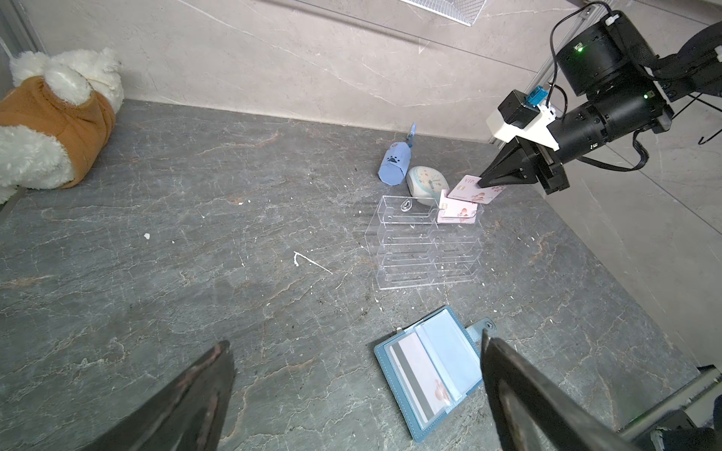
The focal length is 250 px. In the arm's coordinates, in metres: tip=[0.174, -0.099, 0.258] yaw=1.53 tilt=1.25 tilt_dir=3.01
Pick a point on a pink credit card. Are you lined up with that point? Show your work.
Pink credit card: at (468, 189)
Spot straight below the gripper: (294, 435)
Error right in the image ≈ 0.226 m
Error up in the image ≈ 0.291 m
Image right, in the arm's axes = (cos(yaw), sin(yaw)) = (cos(1.53), sin(1.53)) = (0.041, 0.999)
Image up, in the arm's axes = (-sin(yaw), cos(yaw)) = (-0.999, 0.041)
Move = error right × image right + error up × image up = 0.226 × (0.041, 0.999) + 0.291 × (-0.999, 0.041) = (-0.281, 0.238) m
Goal = tip + move = (0.174, -0.099) + (-0.281, 0.238) = (-0.107, 0.139) m
Distance to move = √((-0.281)² + 0.238²) = 0.368 m
Lined up (within 0.02 m)? 0.368 ≥ 0.02, so no
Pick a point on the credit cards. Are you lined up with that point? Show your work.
Credit cards: at (419, 380)
Spot straight below the gripper: (294, 435)
Error right in the image ≈ 0.150 m
Error up in the image ≈ 0.052 m
Image right, in the arm's axes = (cos(yaw), sin(yaw)) = (cos(1.53), sin(1.53)) = (0.041, 0.999)
Image up, in the arm's axes = (-sin(yaw), cos(yaw)) = (-0.999, 0.041)
Move = error right × image right + error up × image up = 0.150 × (0.041, 0.999) + 0.052 × (-0.999, 0.041) = (-0.046, 0.152) m
Goal = tip + move = (0.174, -0.099) + (-0.046, 0.152) = (0.128, 0.053) m
Distance to move = √((-0.046)² + 0.152²) = 0.159 m
Lined up (within 0.02 m)? 0.159 ≥ 0.02, so no
